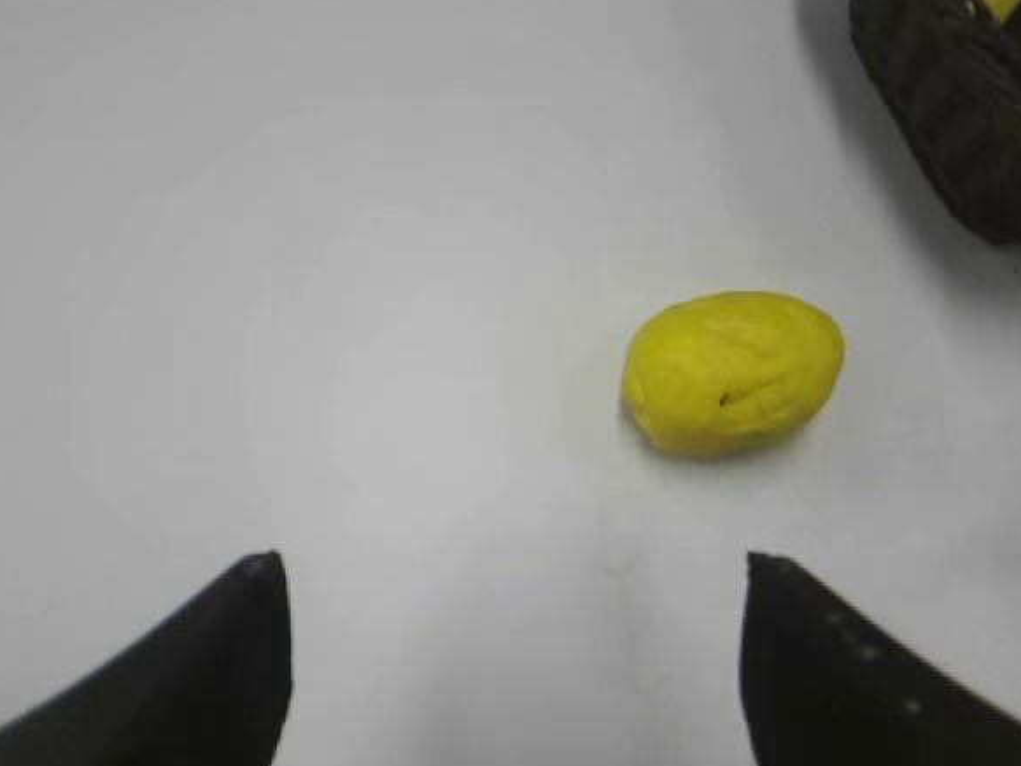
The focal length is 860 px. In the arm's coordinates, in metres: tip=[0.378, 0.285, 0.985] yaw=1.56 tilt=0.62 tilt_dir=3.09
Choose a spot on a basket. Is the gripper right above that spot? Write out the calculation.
Basket: pixel (971, 118)
Where the gripper would land: (491, 621)
Gap right in the image ≈ 0.176 m
Gap up in the image ≈ 0.184 m
Image right, in the arm's axes = (cos(yaw), sin(yaw)) = (cos(1.56), sin(1.56)) = (0.011, 1.000)
Image up, in the arm's axes = (-sin(yaw), cos(yaw)) = (-1.000, 0.011)
Move = gap right × image right + gap up × image up = 0.176 × (0.011, 1.000) + 0.184 × (-1.000, 0.011) = (-0.182, 0.178) m
Target = tip + move = (0.378, 0.285) + (-0.182, 0.178) = (0.196, 0.463) m
Length of the move = √((-0.182)² + 0.178²) = 0.255 m
Lined up (within 0.02 m)? 0.255 ≥ 0.02, so no
